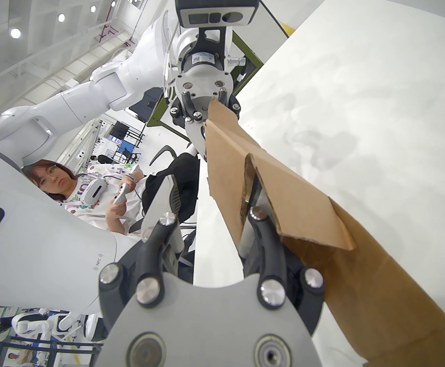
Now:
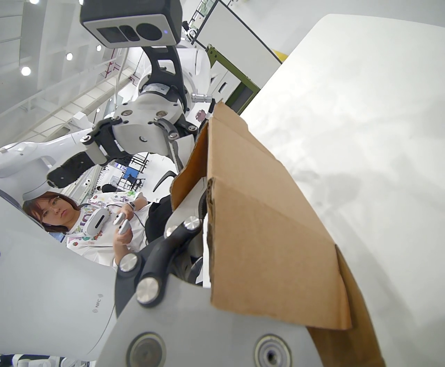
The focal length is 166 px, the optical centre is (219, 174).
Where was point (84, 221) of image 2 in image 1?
[81, 191]
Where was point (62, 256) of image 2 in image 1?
[63, 219]
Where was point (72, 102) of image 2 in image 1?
[64, 68]
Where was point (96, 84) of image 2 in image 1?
[90, 49]
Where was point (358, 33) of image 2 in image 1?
[364, 15]
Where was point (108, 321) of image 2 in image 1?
hidden
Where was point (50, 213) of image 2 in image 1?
[48, 181]
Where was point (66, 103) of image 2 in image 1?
[57, 69]
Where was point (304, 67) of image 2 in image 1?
[308, 45]
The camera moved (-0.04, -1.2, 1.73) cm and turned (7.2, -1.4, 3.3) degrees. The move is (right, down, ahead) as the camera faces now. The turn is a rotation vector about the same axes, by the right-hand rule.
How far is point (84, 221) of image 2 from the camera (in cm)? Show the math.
Match in image 1: (81, 191)
Lens distortion: too large to triangulate
Depth by eye ≈ 81.7 cm
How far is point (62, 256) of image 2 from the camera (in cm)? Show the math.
Match in image 1: (63, 219)
Lens distortion: too large to triangulate
Depth by eye ≈ 34.6 cm
